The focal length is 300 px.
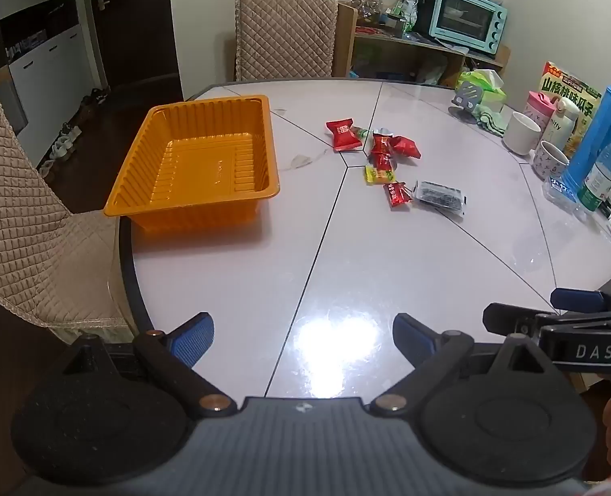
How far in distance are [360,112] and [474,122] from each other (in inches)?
12.94

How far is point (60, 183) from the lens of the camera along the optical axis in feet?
4.901

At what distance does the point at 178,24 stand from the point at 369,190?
4.516 feet

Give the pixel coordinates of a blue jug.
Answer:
(600, 137)

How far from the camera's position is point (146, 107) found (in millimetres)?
2066

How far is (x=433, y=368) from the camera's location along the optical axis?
0.238 feet

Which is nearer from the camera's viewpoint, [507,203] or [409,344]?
[409,344]

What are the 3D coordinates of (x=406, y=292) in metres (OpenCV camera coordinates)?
(0.120, 0.053, 0.341)

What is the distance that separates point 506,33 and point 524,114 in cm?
98.2

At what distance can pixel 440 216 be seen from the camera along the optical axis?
423 millimetres

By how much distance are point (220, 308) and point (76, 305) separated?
1.974 ft

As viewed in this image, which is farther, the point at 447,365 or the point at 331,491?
the point at 447,365

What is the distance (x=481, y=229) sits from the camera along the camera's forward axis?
0.414 meters

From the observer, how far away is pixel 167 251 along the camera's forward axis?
1.168 ft

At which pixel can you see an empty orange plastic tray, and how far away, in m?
[198, 157], 0.469 m

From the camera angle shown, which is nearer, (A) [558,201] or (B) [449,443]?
(B) [449,443]

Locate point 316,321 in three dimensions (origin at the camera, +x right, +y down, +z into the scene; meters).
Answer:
(0.012, 0.079, 0.315)

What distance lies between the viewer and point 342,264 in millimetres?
361

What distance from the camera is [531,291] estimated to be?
1.142 ft
